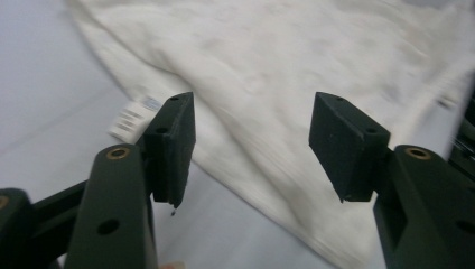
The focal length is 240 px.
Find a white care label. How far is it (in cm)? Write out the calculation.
Location: (137, 114)
Edge pixels: (120, 139), (149, 97)
Size in the image = √((149 − 120)² + (139 − 97)²) = 51 px
Physical size ≈ 3.2 cm
Distance = focal length × physical size / size in the image = 240 × 3.2 / 51 = 15.1 cm
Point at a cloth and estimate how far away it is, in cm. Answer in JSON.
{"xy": [252, 53], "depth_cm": 18.3}
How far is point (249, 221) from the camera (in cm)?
13.4
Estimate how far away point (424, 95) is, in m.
0.210
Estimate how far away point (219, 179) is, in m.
0.140
